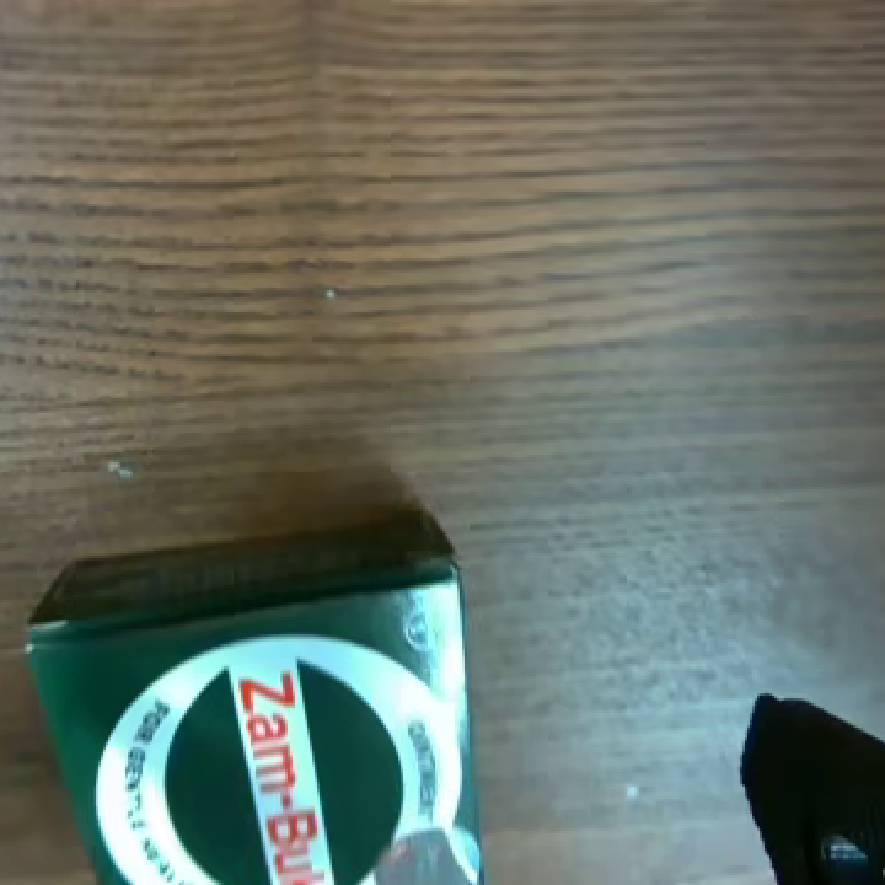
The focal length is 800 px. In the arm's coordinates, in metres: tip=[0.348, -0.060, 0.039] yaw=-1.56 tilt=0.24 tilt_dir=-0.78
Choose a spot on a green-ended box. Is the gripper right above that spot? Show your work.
Green-ended box: at (251, 667)
Spot straight below the gripper: (356, 640)
Error right in the image ≈ -0.016 m
Error up in the image ≈ -0.003 m
Image right, in the arm's axes = (cos(yaw), sin(yaw)) = (cos(-1.56), sin(-1.56)) = (0.011, -1.000)
Image up, in the arm's axes = (-sin(yaw), cos(yaw)) = (1.000, 0.011)
Move = error right × image right + error up × image up = -0.016 × (0.011, -1.000) + (-0.003) × (1.000, 0.011) = (-0.003, 0.016) m
Goal = tip + move = (0.348, -0.060) + (-0.003, 0.016) = (0.345, -0.044) m
Length of the move = √((-0.003)² + 0.016²) = 0.016 m
Lined up (within 0.02 m)? 0.016 < 0.02, so yes
